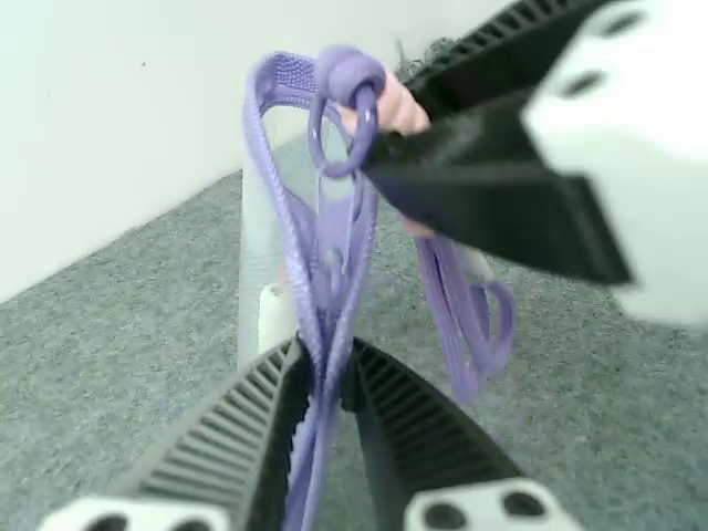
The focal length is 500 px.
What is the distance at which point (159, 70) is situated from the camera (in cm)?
42.5

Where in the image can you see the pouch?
(257,237)

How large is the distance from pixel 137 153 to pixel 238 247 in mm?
124

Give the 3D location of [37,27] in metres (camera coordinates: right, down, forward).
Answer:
(-0.223, -0.169, 0.351)

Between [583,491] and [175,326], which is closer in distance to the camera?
[583,491]

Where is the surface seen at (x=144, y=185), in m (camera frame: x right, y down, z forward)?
(-0.190, -0.073, 0.457)

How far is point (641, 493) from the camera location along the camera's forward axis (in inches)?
9.99

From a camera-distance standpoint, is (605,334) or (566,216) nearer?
(566,216)

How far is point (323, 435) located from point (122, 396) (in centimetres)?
25.4

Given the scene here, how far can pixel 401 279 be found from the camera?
38.2 centimetres

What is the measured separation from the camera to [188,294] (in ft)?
1.292

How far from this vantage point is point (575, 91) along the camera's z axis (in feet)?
0.212

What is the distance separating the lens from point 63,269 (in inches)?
17.08

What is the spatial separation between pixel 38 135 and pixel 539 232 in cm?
41.6

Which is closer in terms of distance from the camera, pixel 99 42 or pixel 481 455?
pixel 481 455

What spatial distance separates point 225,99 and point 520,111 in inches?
17.44

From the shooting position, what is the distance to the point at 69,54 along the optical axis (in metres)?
0.373

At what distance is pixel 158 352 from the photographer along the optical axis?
354 mm
